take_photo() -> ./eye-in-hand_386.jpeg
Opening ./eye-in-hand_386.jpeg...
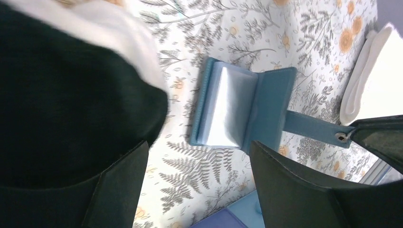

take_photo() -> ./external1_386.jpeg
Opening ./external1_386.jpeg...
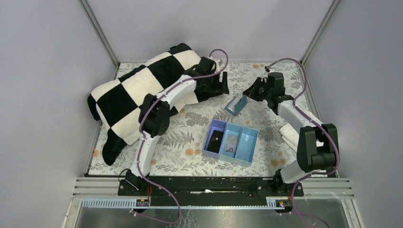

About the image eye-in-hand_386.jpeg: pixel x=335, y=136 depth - 15.9cm
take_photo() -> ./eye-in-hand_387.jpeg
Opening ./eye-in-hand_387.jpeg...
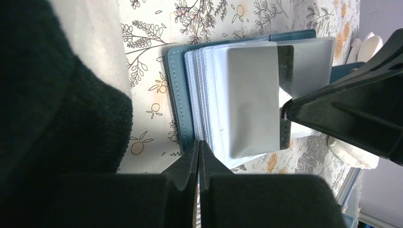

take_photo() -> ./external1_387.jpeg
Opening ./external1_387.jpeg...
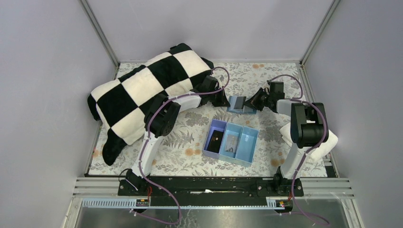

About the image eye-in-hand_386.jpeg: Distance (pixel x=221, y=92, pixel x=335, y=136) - 12.0cm
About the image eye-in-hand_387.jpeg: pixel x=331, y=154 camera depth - 39.6cm
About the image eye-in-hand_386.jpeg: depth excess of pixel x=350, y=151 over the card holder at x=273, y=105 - 22.7cm
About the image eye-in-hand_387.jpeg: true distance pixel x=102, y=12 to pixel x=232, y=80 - 8.8cm
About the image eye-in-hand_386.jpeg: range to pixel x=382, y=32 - 36.6cm
